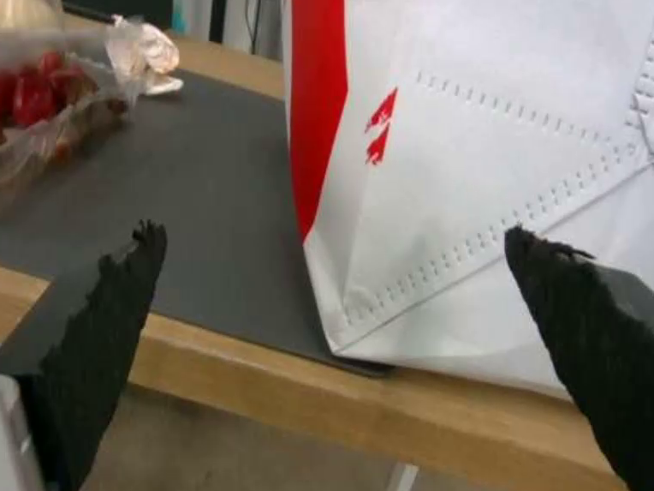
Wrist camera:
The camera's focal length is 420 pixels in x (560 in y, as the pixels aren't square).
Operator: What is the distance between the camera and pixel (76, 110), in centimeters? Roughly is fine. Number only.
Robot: 26
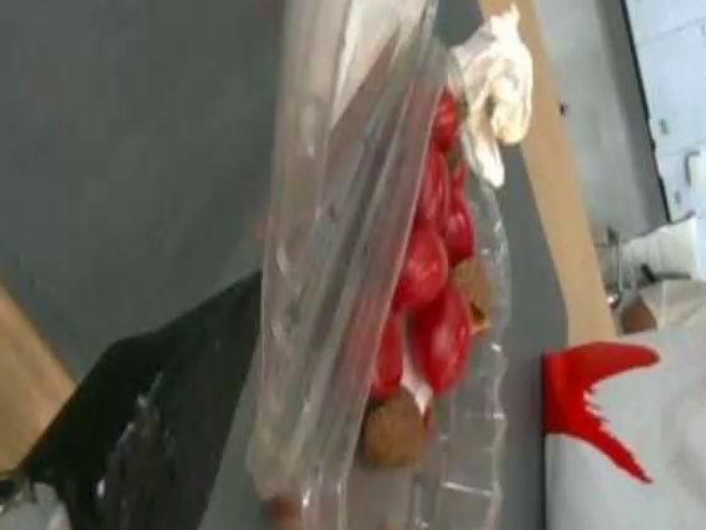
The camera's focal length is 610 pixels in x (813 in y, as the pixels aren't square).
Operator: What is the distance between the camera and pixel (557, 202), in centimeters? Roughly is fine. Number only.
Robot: 62
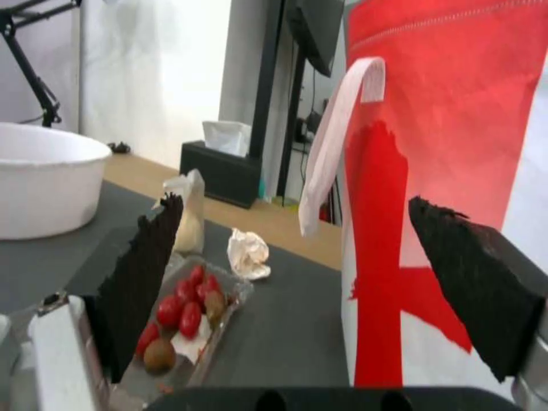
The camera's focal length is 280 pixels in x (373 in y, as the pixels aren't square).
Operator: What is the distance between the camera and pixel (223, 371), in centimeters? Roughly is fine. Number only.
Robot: 29
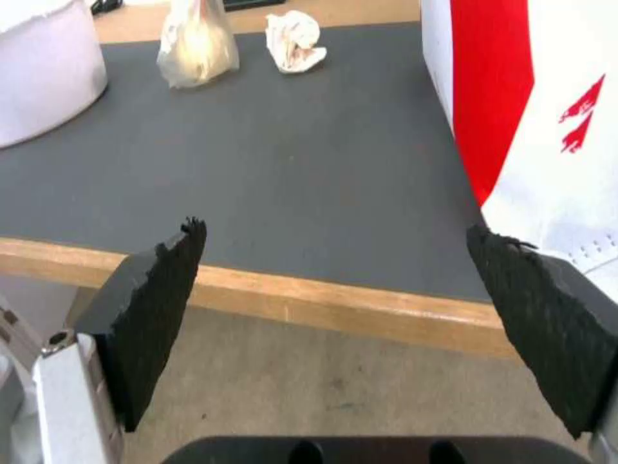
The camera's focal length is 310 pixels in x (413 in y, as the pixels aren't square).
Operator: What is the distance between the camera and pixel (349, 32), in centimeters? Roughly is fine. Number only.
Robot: 47
